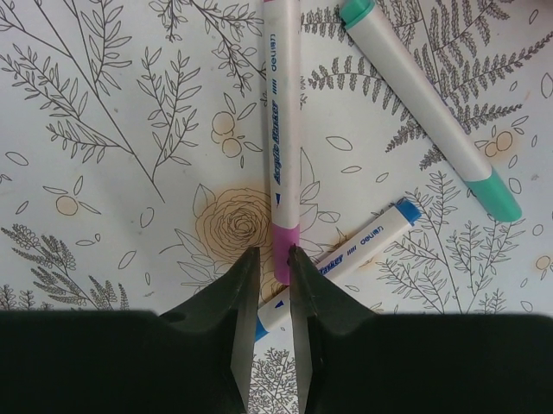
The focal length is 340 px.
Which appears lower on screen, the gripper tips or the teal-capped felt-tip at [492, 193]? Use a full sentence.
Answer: In the frame, the gripper tips appear lower than the teal-capped felt-tip at [492, 193].
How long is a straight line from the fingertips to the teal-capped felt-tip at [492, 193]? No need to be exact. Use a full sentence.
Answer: Distance from the claw tips to the teal-capped felt-tip at [492, 193] is estimated at 10 cm.
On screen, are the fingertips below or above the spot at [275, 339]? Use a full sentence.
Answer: The fingertips appear above the spot at [275, 339] in the picture.
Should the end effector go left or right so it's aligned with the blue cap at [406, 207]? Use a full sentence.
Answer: To line up with the blue cap at [406, 207], the gripper must shift right.
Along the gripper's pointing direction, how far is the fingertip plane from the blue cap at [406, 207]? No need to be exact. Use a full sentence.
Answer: Along where the gripper points, the separation between its tips and the blue cap at [406, 207] is 2 cm.
